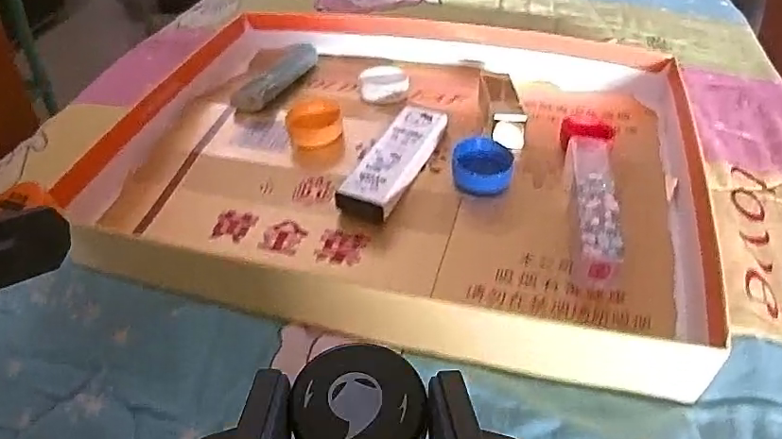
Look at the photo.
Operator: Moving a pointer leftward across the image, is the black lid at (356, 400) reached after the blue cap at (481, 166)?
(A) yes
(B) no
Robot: A
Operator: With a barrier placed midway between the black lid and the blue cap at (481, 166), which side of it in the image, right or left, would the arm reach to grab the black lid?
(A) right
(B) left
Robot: B
